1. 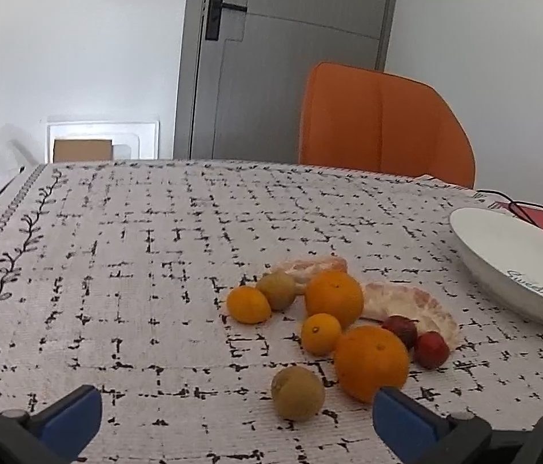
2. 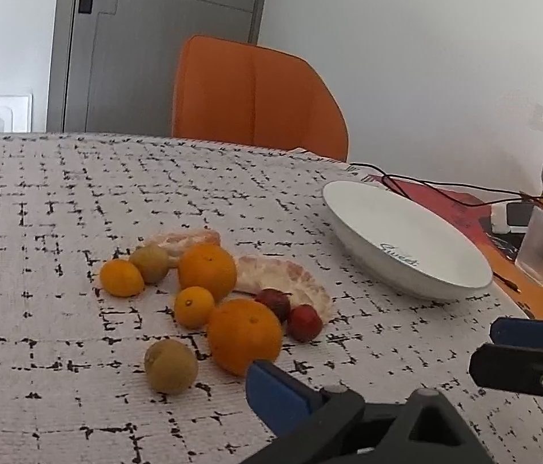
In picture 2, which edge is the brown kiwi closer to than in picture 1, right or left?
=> left
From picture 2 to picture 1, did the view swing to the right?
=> no
